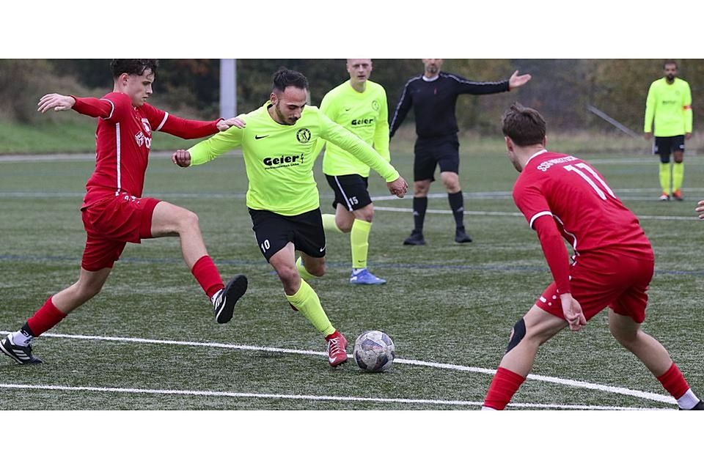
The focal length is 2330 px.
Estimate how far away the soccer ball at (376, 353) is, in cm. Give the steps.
Endpoints: (352, 350), (395, 350)
Real size: about 23.7 cm
Size in pixels = 395 - 352 = 43 px
Distance from the camera = focal length * real size / size in pixels = 2330 * 23.7 / 43 = 1284.2 cm
